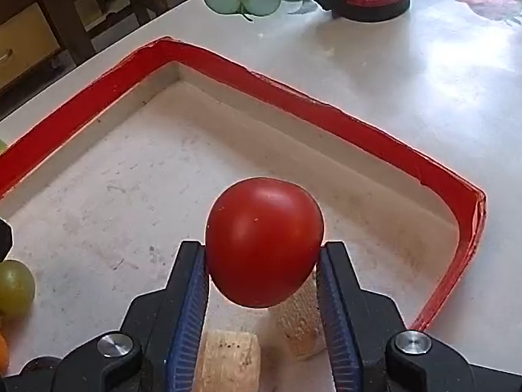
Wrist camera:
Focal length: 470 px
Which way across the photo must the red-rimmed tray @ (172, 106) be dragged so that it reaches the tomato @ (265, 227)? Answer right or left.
right

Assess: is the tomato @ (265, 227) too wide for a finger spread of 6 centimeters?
no

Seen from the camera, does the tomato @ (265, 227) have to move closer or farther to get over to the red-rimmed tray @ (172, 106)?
farther

